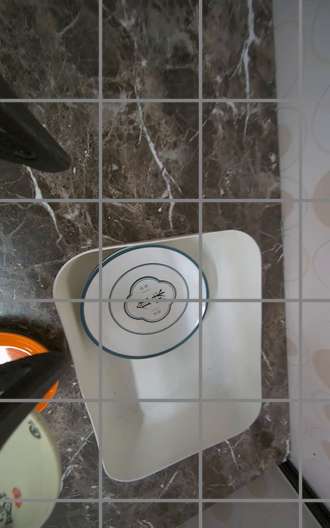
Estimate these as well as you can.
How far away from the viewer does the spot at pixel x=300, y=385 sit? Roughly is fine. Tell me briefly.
Estimated at 45 cm.
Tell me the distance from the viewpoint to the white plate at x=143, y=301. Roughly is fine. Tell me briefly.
The camera is 28 cm from the white plate at x=143, y=301.
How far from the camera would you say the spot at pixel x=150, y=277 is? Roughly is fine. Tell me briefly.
Its depth is about 27 cm.
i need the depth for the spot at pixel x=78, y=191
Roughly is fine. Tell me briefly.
25 cm from the camera.
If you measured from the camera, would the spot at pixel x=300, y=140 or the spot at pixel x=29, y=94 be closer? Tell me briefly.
I'd say the spot at pixel x=29, y=94.
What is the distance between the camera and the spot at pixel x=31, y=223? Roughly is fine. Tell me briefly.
Maybe 25 cm.
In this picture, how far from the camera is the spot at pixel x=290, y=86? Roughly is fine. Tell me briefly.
Maybe 30 cm.
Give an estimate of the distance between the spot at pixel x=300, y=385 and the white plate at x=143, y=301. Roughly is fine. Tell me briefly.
45 cm or so.
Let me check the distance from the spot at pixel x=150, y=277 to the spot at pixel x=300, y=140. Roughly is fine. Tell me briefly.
It comes to 32 cm.
